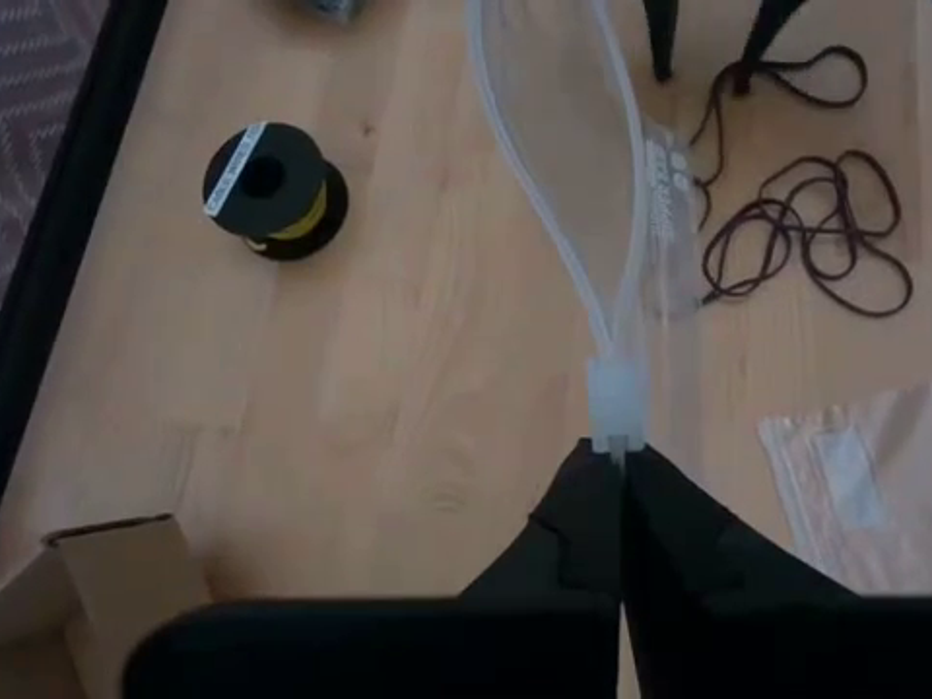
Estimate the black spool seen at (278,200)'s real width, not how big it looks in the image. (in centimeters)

7.5 centimeters

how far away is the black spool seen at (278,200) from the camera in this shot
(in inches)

12.8 inches

